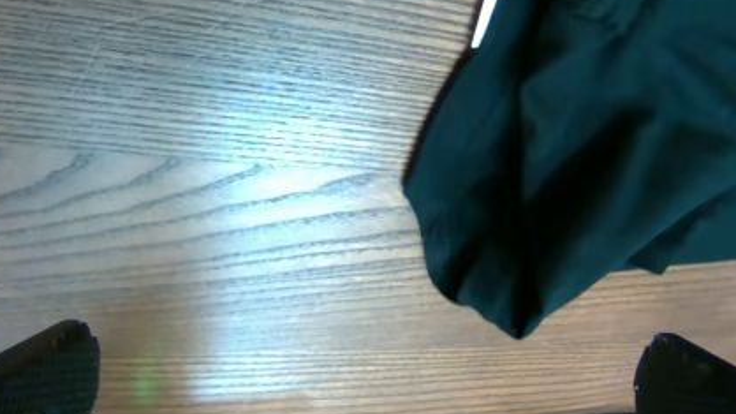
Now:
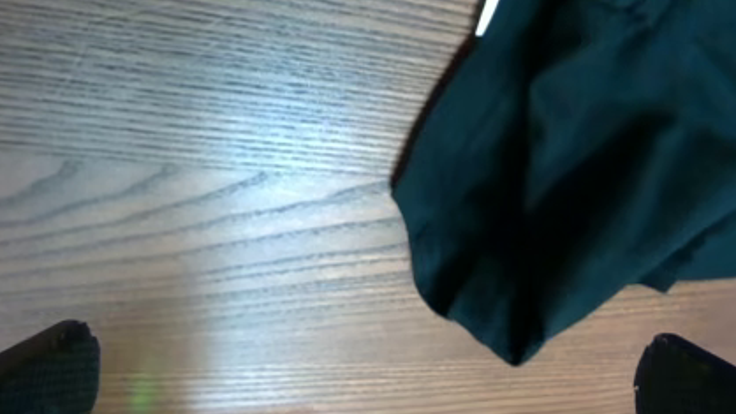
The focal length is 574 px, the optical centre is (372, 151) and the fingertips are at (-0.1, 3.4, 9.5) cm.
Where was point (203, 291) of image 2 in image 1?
[203, 278]
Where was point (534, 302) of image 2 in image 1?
[534, 282]
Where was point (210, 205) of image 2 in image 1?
[209, 195]
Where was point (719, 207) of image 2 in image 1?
[700, 192]
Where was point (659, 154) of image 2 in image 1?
[641, 145]
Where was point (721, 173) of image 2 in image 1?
[699, 161]
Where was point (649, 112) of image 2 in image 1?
[630, 108]
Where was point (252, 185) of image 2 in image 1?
[248, 177]
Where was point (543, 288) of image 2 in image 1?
[541, 269]
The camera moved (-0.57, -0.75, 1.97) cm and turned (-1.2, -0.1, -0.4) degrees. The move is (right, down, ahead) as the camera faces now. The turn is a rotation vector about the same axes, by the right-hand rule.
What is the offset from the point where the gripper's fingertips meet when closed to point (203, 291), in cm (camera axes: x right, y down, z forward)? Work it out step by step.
Match in image 1: (203, 278)
Lens distortion: small
Without the rotation = (203, 278) rotated by (1.2, 0.1, 0.4) degrees = (204, 264)
Parallax in y = 264 - 291 = -27 px
Pixels from centre = 264 - 151 = 113 px
Depth = (focal length * move down - pixels from centre * move ahead) / parallax = (574 * (-0.75) - 113 * 1.97) / (-27) = (-430.5 - 222.61) / (-27) = -653.11 / (-27) = 24.2 cm
Right of the camera = (x - centre x) * depth / focal length = (203 - 372) * 24.2 / 574 = -7.1 cm
Down from the camera = (y - centre y) * depth / focal length = (291 - 151) * 24.2 / 574 = 5.9 cm
Offset = (right, down, depth) - fingertips = (-7.1, 5.9, 24.2) - (-0.1, 3.4, 9.5) = (-7.0, 2.5, 14.7) cm
Between the fingers? no
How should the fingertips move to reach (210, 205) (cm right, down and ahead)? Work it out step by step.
Match in image 1: (209, 195)
Lens distortion: small
Without the rotation = (209, 195) rotated by (1.2, 0.1, 0.4) degrees = (210, 182)
Parallax in y = 182 - 205 = -23 px
Pixels from centre = 182 - 151 = 31 px
Depth = (focal length * move down - pixels from centre * move ahead) / parallax = (574 * (-0.75) - 31 * 1.97) / (-23) = (-430.5 - 61.07) / (-23) = -491.57 / (-23) = 21.4 cm
Right of the camera = (x - centre x) * depth / focal length = (210 - 372) * 21.4 / 574 = -6.0 cm
Down from the camera = (y - centre y) * depth / focal length = (205 - 151) * 21.4 / 574 = 2.0 cm
Offset = (right, down, depth) - fingertips = (-6.0, 2.0, 21.4) - (-0.1, 3.4, 9.5) = (-5.9, -1.4, 11.9) cm
Between the fingers? no
